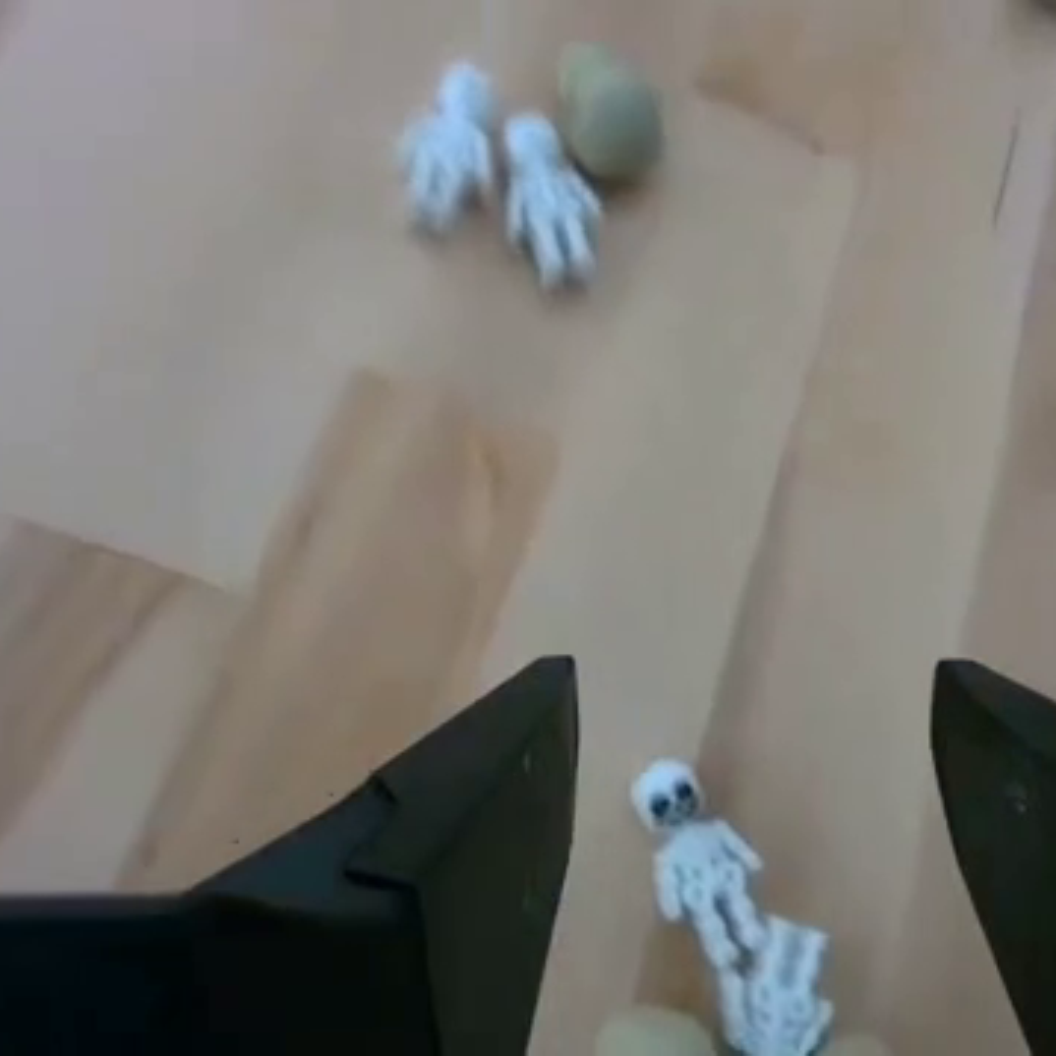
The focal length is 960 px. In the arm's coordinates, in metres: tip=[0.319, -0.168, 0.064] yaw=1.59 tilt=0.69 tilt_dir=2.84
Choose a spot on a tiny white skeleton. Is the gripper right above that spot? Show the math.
Tiny white skeleton: at (718, 892)
Spot straight below the gripper: (631, 750)
Offset right in the image ≈ 0.014 m
Offset up in the image ≈ -0.024 m
Image right, in the arm's axes = (cos(yaw), sin(yaw)) = (cos(1.59), sin(1.59)) = (-0.019, 1.000)
Image up, in the arm's axes = (-sin(yaw), cos(yaw)) = (-1.000, -0.019)
Move = offset right × image right + offset up × image up = 0.014 × (-0.019, 1.000) + (-0.024) × (-1.000, -0.019) = (0.024, 0.014) m
New position = tip + move = (0.319, -0.168) + (0.024, 0.014) = (0.343, -0.154) m
Length of the move = √(0.024² + 0.014²) = 0.028 m
Lined up (within 0.02 m)? 0.028 ≥ 0.02, so no
